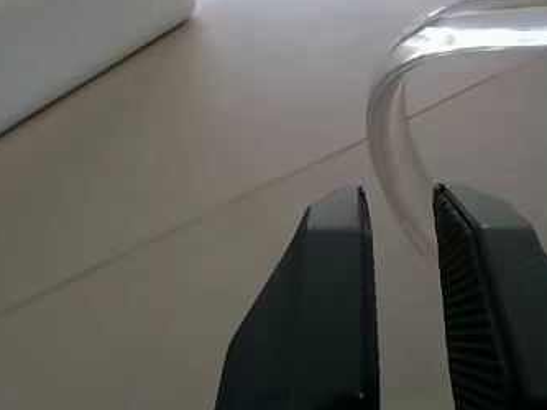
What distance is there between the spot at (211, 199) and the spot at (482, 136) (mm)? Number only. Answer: 94
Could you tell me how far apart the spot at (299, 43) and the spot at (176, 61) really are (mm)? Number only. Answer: 72
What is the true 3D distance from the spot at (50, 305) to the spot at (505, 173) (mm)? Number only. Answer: 145
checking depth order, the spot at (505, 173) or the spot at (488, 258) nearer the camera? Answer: spot at (488, 258)
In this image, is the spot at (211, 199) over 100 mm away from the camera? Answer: Yes.
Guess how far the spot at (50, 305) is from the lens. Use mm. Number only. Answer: 212
